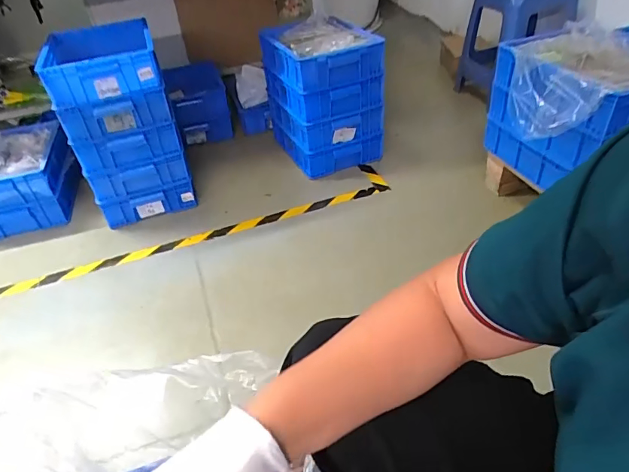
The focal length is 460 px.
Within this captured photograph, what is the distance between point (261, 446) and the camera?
29.5 cm

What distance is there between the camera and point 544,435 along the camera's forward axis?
483mm

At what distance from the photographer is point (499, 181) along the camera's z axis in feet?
4.557

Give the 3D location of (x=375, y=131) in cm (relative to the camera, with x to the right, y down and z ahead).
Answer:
(20.2, -35.1, 153.6)

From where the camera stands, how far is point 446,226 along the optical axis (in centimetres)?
141.5

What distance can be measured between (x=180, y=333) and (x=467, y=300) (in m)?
0.944

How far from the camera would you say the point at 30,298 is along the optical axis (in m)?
1.167

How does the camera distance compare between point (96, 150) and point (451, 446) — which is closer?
point (451, 446)

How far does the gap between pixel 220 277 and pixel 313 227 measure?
31.7 cm

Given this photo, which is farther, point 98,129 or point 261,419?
point 98,129

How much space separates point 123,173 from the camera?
133.1cm

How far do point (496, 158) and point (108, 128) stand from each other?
1.121 meters

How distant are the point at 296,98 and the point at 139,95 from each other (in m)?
0.450

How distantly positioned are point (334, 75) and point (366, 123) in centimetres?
21.7

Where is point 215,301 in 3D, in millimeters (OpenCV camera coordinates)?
(-273, 179, 1252)

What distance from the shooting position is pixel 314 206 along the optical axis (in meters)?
1.439

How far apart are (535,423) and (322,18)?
1.437m

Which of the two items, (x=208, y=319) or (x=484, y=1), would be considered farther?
(x=484, y=1)

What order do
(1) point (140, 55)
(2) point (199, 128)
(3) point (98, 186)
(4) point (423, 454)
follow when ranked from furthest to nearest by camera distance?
(2) point (199, 128)
(3) point (98, 186)
(1) point (140, 55)
(4) point (423, 454)

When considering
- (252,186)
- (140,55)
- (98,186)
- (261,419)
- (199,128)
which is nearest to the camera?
(261,419)

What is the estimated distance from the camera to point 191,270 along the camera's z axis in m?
1.269

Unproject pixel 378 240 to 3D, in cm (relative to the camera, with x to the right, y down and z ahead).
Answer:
(19.6, 1.5, 139.8)

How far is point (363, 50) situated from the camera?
4.441 ft
